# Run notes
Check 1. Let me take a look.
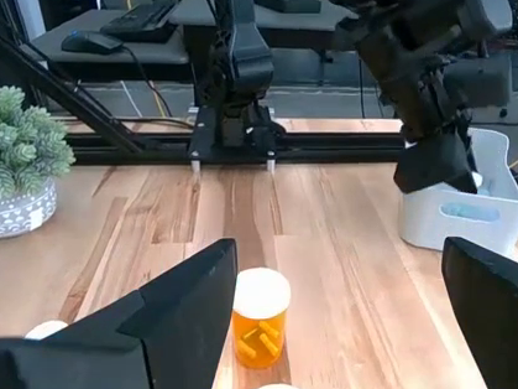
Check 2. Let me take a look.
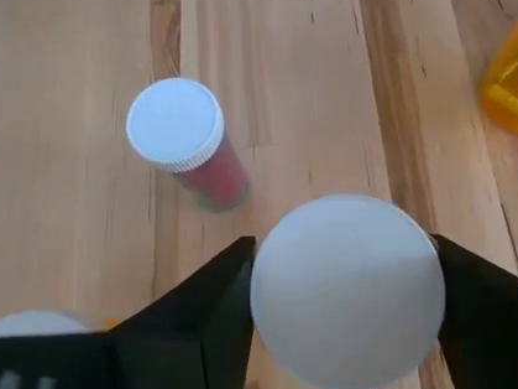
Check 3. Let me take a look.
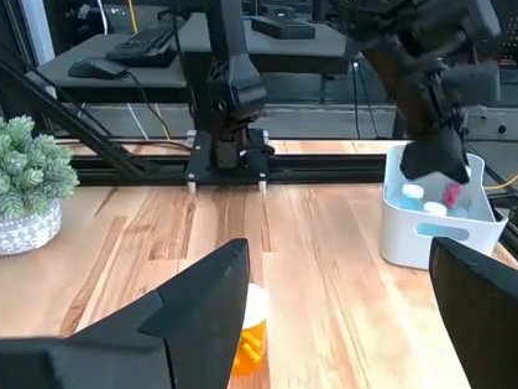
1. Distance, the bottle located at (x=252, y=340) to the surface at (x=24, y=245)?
29.9 centimeters
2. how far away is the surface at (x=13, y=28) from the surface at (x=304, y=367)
334.5 centimeters
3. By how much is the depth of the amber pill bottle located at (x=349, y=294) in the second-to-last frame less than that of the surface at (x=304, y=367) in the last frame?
26.6 centimeters
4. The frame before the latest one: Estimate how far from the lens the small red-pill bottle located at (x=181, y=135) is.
11.3 centimeters
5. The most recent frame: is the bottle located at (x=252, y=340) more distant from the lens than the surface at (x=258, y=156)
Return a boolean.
false
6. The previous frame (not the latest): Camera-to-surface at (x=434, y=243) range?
9.5 centimeters
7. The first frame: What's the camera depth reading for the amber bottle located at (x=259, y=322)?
28.4 centimeters
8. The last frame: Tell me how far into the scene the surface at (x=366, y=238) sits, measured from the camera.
51.5 centimeters
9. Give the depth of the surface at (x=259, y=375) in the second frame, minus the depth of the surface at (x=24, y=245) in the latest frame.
-32.8 centimeters
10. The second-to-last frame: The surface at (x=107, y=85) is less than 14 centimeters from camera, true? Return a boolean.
false
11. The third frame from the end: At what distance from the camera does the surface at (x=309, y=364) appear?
31.7 centimeters
